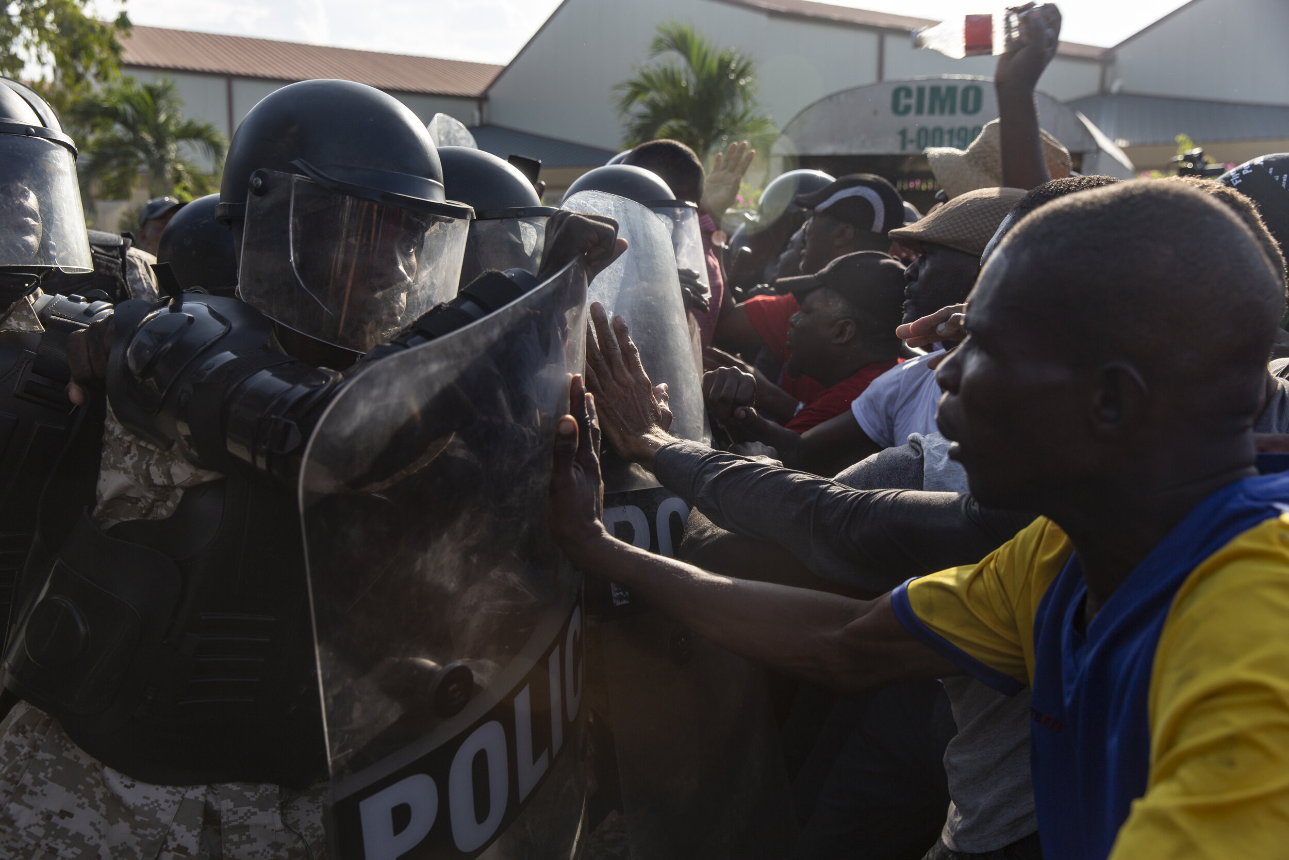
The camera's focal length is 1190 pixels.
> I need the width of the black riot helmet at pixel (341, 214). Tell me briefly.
Probably around 0.9 feet.
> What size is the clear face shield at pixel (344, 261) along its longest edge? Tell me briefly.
Estimated 0.9 feet.
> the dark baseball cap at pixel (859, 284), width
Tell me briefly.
0.7 feet wide.
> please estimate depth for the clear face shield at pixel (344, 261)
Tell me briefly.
I'd estimate 4.8 feet.
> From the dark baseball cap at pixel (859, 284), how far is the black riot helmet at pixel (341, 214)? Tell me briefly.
3.8 feet or so.
